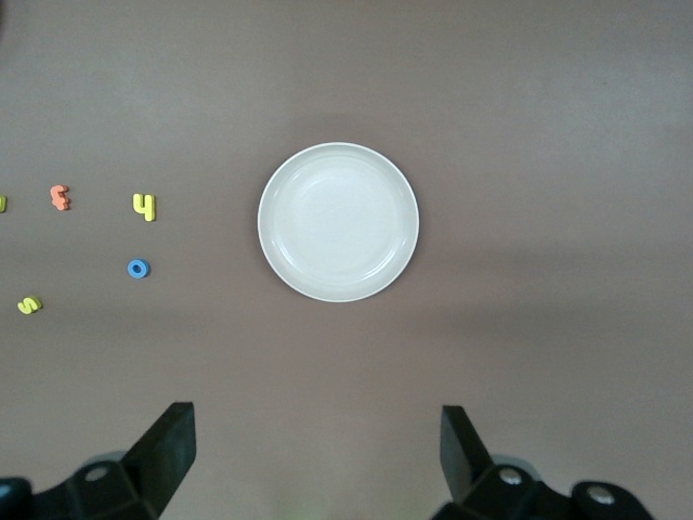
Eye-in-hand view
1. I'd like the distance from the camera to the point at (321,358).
58.4 centimetres
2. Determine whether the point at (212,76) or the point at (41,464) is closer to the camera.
the point at (212,76)
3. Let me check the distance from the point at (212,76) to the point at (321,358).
38.7 centimetres
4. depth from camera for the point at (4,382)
59.5 centimetres
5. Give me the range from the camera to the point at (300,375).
59.1 centimetres
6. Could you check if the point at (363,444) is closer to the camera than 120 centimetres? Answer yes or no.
yes
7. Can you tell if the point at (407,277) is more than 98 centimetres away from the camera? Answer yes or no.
no
